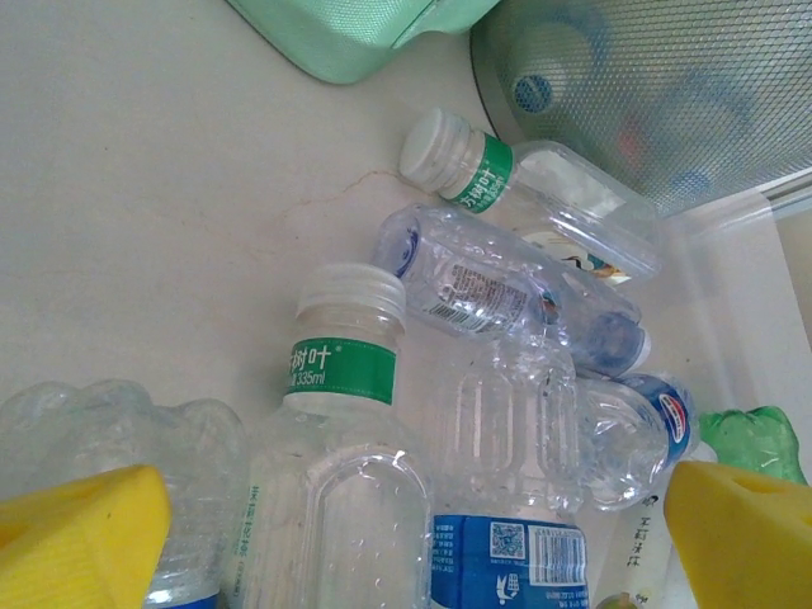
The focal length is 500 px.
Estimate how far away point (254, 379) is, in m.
0.187
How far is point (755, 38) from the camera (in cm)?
22.8
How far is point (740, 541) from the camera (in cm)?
7.4
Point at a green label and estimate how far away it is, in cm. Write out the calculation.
Position in the image: (348, 367)
Endpoints: (291, 362), (393, 374)
Apparent size = sqrt((393 - 291)**2 + (374 - 362)**2) = 103 px
Actual size ~ 3.4 cm
Depth = focal length * actual size / apparent size = 500 * 3.4 / 103 = 16.5 cm
